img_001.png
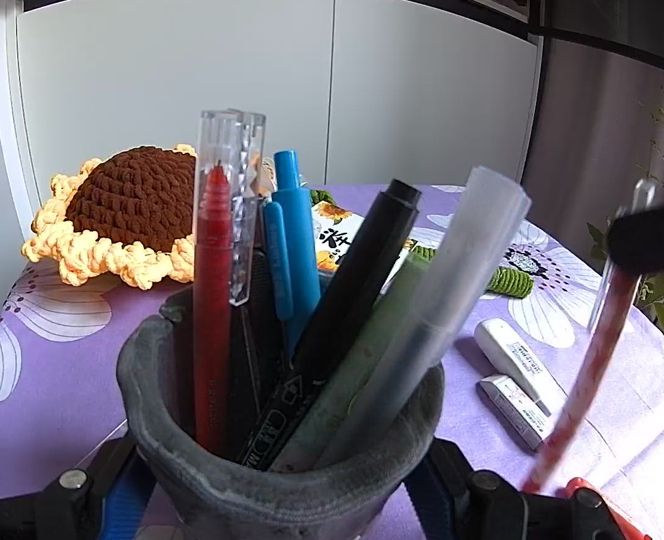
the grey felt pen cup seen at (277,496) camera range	51 millimetres
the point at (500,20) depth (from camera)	652 millimetres
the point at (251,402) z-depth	94 millimetres
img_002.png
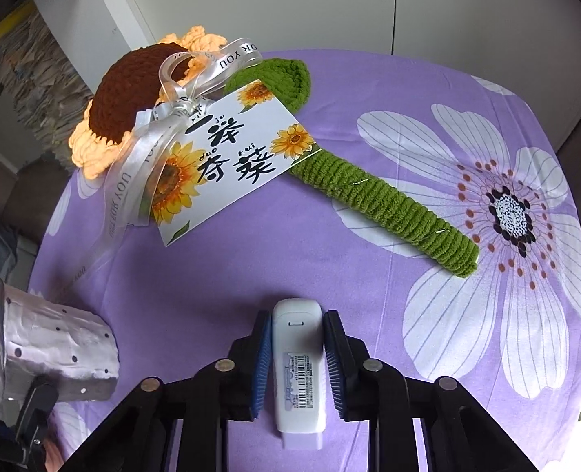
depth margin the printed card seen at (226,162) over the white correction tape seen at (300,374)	46 millimetres
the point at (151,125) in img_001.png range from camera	527 millimetres
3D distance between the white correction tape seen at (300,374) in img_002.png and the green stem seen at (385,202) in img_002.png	96 millimetres
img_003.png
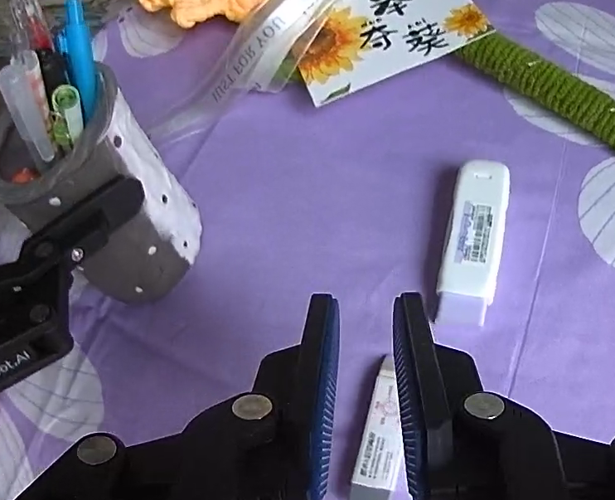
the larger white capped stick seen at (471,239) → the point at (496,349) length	48 millimetres
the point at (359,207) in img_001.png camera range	424 millimetres
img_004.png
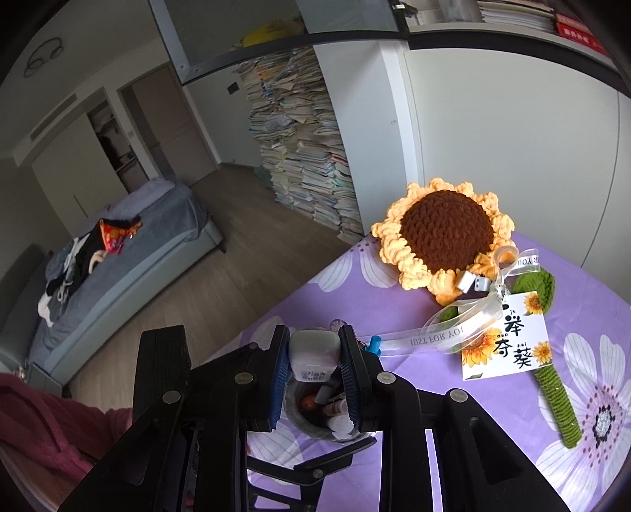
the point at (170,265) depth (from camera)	1289 millimetres
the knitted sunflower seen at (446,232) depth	258 millimetres
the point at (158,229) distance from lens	1158 millimetres
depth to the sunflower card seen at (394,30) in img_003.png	266 millimetres
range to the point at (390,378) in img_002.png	66 millimetres
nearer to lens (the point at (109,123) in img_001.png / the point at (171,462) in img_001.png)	The point at (171,462) in img_001.png
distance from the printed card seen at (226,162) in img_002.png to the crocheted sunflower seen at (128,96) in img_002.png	135 millimetres
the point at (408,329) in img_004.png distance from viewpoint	266 millimetres
